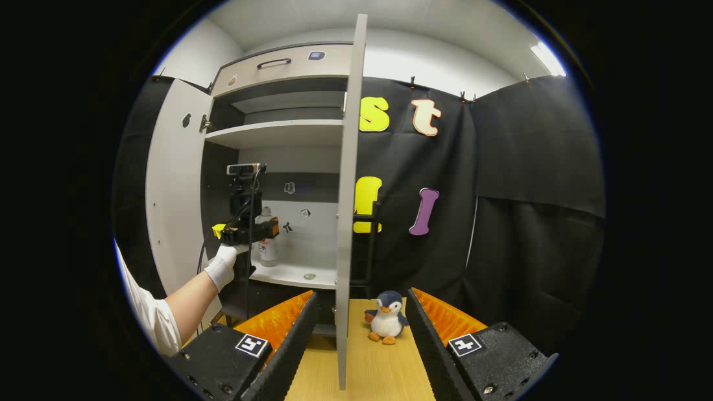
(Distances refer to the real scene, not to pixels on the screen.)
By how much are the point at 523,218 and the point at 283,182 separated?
3.534ft

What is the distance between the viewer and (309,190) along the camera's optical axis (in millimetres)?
688

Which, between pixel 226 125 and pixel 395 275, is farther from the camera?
pixel 395 275

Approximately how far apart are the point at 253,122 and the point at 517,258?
141.2 cm

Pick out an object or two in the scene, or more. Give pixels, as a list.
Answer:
- table (370, 379)

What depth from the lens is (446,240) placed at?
1.06m

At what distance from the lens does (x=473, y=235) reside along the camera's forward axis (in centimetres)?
103.7

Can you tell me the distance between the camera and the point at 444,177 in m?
1.04

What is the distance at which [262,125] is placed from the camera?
396 mm

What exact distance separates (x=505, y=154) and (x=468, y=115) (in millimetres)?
416

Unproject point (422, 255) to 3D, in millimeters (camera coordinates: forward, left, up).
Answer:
(1071, -393, -361)

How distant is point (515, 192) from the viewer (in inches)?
28.61

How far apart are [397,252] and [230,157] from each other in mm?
997

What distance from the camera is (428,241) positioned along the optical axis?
1064mm

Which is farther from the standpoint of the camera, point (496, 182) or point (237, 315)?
point (496, 182)

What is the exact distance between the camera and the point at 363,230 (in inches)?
39.03

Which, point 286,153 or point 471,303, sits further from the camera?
point 471,303

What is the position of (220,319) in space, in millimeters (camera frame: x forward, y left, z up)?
(479, 559, -509)
